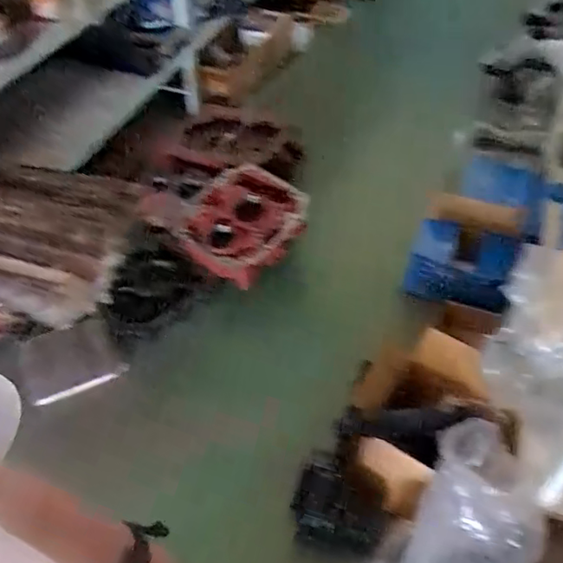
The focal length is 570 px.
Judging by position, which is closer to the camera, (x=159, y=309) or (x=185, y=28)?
(x=159, y=309)

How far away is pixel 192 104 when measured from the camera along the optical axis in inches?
88.50

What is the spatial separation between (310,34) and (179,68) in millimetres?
639

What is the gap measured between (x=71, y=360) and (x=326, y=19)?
1985 mm

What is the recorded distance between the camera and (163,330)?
5.532ft

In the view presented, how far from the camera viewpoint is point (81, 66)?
171.6 centimetres

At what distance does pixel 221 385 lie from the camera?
1.652 metres

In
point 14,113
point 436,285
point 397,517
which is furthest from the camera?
point 436,285

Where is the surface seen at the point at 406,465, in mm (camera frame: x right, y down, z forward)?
(280, 411, 1285)

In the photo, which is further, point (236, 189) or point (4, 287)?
point (236, 189)

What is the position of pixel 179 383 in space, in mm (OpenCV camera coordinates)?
(-292, 292, 1647)

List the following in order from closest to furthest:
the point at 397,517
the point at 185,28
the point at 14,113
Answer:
1. the point at 397,517
2. the point at 14,113
3. the point at 185,28

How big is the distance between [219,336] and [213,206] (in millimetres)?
407

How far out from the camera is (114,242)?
1406 millimetres

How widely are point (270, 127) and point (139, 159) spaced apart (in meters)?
0.498

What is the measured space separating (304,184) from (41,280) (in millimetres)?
1045

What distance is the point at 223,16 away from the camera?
218.7 cm

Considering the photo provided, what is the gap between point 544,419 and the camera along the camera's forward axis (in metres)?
1.127

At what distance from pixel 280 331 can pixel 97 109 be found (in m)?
0.862

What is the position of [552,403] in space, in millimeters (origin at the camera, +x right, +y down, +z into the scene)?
(524, 236, 1114)

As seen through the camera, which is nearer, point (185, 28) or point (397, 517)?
point (397, 517)

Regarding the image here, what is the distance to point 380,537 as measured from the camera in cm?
126.8

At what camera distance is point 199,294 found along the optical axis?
1.792 meters
